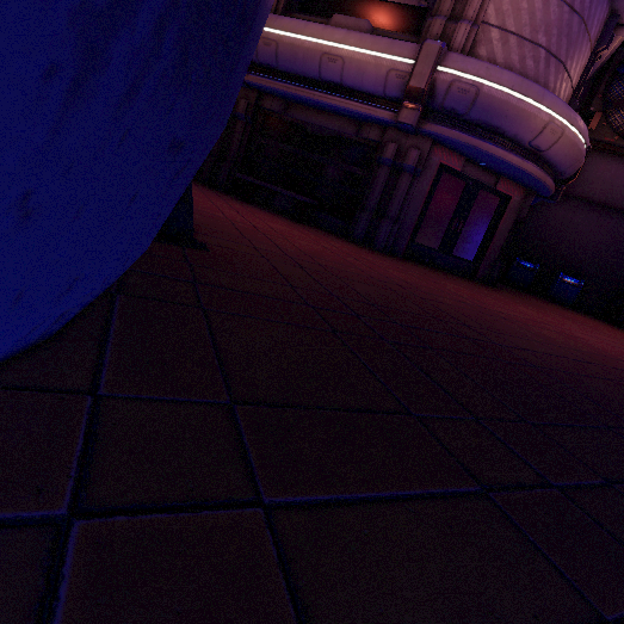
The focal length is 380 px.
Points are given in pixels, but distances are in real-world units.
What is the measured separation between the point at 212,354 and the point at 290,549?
926 mm

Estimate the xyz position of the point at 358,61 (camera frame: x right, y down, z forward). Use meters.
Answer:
(1.07, -5.75, 8.36)

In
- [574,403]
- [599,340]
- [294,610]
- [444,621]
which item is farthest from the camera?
[599,340]

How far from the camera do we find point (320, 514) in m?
1.09

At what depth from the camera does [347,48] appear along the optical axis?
8448 mm

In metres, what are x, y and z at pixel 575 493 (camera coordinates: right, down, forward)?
(1.12, 0.76, 1.67)

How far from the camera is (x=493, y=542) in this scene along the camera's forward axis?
122cm

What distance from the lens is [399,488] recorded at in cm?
130

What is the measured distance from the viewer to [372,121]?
30.2 feet

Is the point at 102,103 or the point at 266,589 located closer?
the point at 102,103

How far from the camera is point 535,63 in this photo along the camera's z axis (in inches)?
335

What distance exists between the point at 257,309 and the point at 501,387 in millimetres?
1764

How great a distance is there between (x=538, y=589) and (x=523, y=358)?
119 inches

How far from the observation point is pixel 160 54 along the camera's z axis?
31.0 inches

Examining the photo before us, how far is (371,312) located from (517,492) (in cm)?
204

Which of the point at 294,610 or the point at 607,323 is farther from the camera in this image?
the point at 607,323

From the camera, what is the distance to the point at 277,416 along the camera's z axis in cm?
144

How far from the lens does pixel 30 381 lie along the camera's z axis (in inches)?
46.2

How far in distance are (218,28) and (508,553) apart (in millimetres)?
1732

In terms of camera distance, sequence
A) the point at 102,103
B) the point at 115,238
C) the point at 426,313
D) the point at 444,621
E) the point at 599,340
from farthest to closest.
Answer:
the point at 599,340
the point at 426,313
the point at 115,238
the point at 444,621
the point at 102,103

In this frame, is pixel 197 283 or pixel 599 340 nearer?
pixel 197 283

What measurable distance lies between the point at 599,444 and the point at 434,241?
873cm

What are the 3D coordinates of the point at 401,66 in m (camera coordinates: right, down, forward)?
(1.98, -5.44, 8.06)
